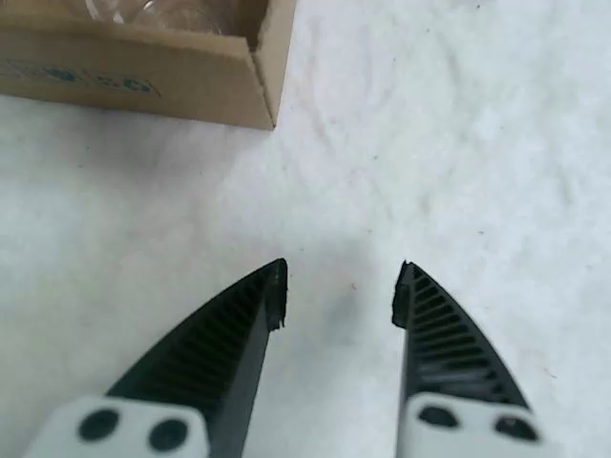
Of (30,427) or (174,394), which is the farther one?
(30,427)

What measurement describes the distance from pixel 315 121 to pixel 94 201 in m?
0.088

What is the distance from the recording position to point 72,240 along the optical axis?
160 millimetres

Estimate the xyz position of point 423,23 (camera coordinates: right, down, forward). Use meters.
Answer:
(0.042, -0.078, 0.164)

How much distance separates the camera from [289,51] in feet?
0.539

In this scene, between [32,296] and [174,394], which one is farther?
[32,296]

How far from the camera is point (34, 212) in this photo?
6.39 inches

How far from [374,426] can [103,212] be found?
12.3cm

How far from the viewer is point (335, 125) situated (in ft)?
0.525

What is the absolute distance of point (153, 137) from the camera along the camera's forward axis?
0.163 metres

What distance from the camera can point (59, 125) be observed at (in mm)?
166

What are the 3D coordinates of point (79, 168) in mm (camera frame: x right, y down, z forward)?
(-88, -23, 163)

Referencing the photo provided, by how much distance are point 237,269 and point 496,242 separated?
0.093m

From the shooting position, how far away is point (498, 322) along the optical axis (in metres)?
0.149

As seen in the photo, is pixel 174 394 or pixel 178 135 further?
pixel 178 135

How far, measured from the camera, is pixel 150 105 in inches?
6.04

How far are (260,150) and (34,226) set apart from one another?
0.089 metres

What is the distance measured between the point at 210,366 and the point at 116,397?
0.019 m

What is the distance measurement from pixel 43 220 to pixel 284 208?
0.297 feet

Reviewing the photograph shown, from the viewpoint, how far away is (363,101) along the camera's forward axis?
0.528 ft

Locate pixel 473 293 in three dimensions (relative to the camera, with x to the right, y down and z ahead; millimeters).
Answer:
(56, 22, 150)
